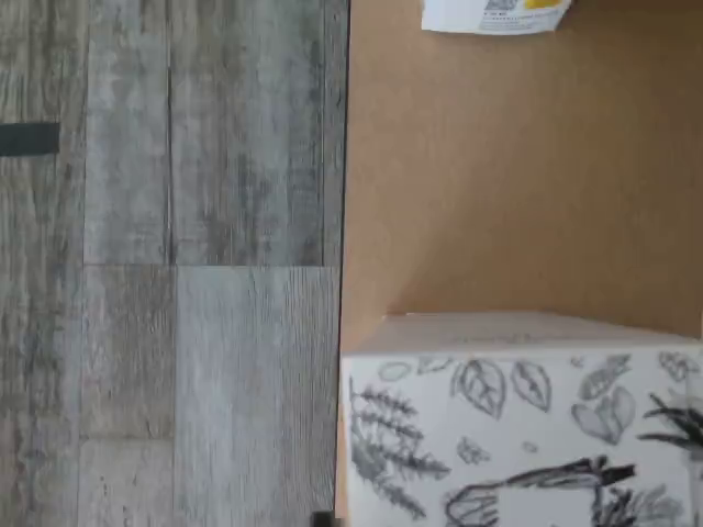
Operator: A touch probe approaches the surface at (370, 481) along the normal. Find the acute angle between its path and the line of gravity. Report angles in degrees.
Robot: 10 degrees.
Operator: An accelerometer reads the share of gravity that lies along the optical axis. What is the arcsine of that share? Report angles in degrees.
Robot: 85 degrees.
